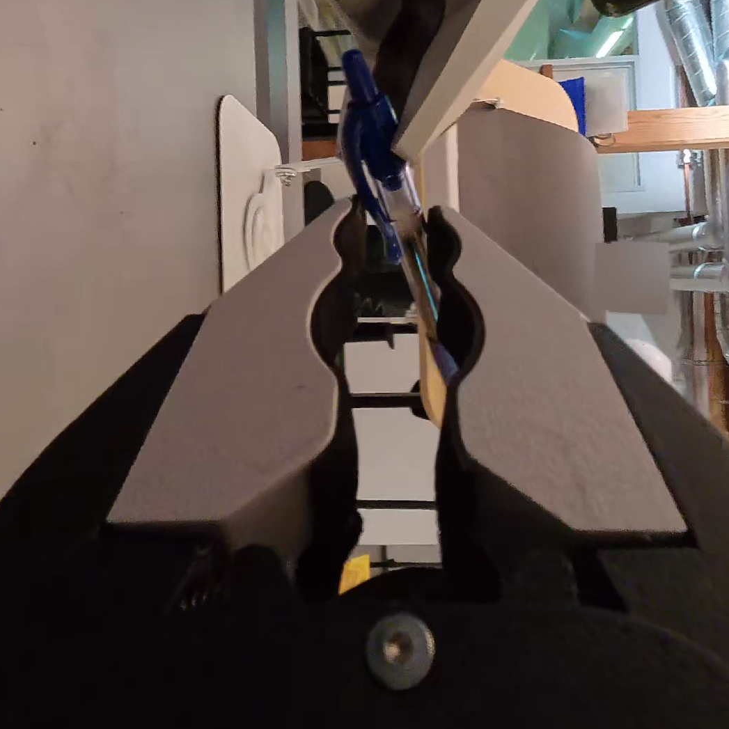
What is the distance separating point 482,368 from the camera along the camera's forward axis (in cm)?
8.5

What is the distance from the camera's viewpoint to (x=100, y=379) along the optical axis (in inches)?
11.11

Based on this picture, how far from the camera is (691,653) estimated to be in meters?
0.053

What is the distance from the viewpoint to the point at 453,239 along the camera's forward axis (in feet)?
0.371

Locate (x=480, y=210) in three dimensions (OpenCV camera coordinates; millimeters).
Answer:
(101, -139, 467)

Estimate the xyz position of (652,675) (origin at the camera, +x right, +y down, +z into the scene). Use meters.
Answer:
(0.025, 0.026, 0.053)

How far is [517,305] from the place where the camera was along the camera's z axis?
9.6 centimetres

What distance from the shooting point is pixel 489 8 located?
0.111 meters

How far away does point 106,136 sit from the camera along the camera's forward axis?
0.272 meters

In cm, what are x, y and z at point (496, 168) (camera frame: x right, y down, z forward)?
(12.1, -18.2, 47.9)

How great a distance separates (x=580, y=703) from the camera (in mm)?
51

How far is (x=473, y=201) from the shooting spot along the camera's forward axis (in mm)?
460
